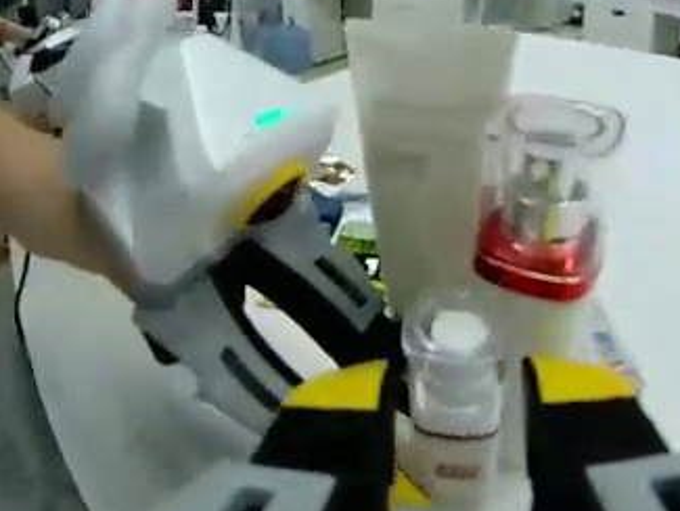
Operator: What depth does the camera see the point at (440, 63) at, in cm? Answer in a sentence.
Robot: The camera sees the point at (440, 63) at a depth of 12.1 cm.
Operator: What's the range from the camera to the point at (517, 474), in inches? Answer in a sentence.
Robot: The estimated depth of the point at (517, 474) from the camera is 7.1 in.
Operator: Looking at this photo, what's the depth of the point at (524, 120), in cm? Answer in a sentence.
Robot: The distance from the camera to the point at (524, 120) is 10.9 cm.
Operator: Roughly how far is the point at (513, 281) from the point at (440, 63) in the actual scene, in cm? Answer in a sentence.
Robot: Going straight from the point at (513, 281) to the point at (440, 63) covers 6.9 cm.
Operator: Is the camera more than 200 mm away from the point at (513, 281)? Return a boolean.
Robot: false
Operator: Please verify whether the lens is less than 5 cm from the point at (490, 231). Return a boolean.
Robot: false
